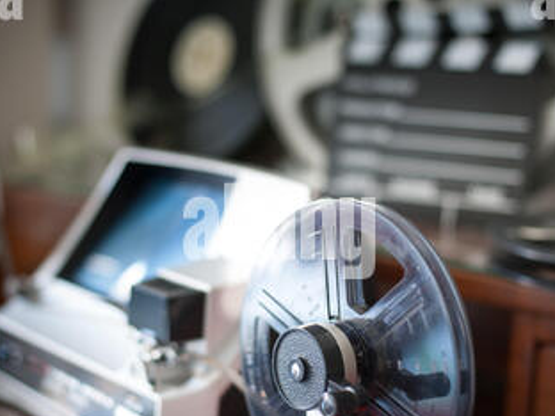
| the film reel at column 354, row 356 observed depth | 21.3 inches. |
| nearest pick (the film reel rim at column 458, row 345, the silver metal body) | The film reel rim. |
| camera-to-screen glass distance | 29.8 inches. |
